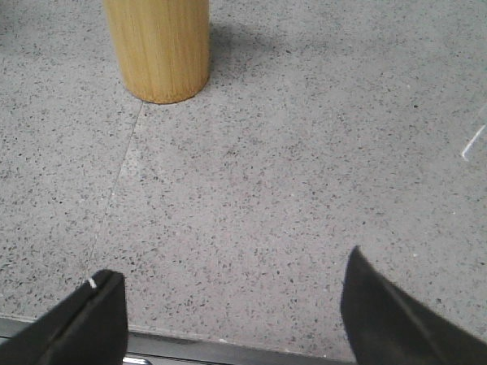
Query: How far above or below the gripper's pointing line is the bamboo holder @ (158, 36) in the wrist camera image? Use a full sentence.
Result: Relative to where the jaws point in the wrist view, the bamboo holder @ (158, 36) is 0.07 meters up.
Query: Give the horizontal offset in the image from the fingertips to the bamboo holder @ (158, 36). Use a full sentence.
Result: The sideways correction needed to align the end effector with the bamboo holder @ (158, 36) is 0.05 meters to the left.
Query: How far does the arm still need to advance before the fingertips are even with the bamboo holder @ (158, 36)? Use a full sentence.
Result: Depth-wise, along the approach, the bamboo holder @ (158, 36) lies in front of the fingers by 0.21 meters.
